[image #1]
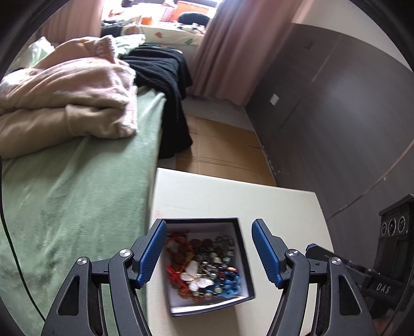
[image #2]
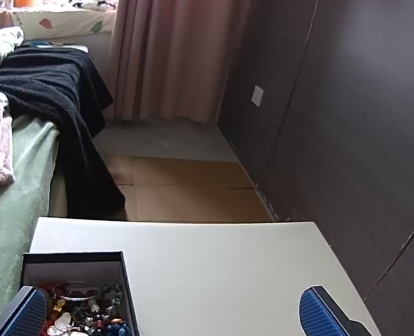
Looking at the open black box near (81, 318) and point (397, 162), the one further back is point (397, 162).
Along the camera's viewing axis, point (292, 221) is 43 inches out.
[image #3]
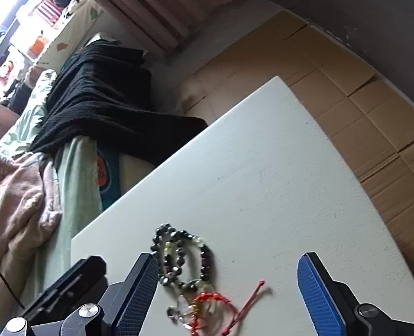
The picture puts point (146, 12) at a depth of 49 inches.
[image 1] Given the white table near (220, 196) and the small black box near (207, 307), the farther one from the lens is the white table.
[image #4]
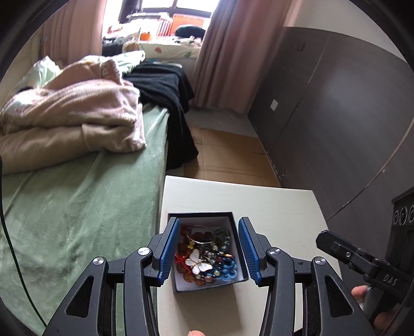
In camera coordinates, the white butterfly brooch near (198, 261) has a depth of 8 inches.
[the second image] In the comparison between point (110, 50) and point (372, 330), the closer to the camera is point (372, 330).
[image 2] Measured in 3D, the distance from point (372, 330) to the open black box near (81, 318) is 14 inches.
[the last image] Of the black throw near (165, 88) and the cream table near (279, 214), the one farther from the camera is the black throw.
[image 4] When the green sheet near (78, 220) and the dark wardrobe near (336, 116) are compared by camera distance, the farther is the dark wardrobe.
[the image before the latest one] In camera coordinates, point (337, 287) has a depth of 3 inches.
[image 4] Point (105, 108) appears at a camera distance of 12 inches.
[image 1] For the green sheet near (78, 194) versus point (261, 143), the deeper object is point (261, 143).
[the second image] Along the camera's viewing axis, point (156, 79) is 63 inches out.
